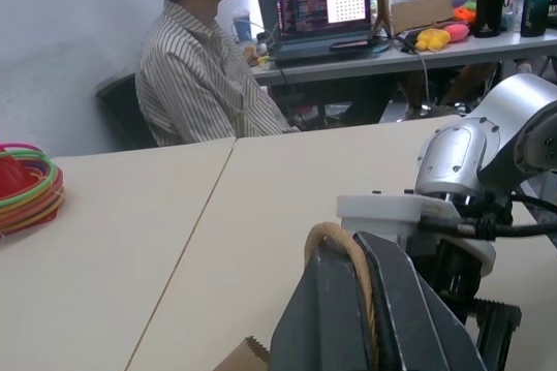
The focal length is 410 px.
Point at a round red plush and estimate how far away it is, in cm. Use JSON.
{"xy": [458, 31], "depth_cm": 114.3}
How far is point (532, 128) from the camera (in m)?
0.258
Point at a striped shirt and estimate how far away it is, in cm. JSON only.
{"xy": [198, 91], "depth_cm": 90.1}
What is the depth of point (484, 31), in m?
1.160
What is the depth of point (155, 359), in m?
0.344
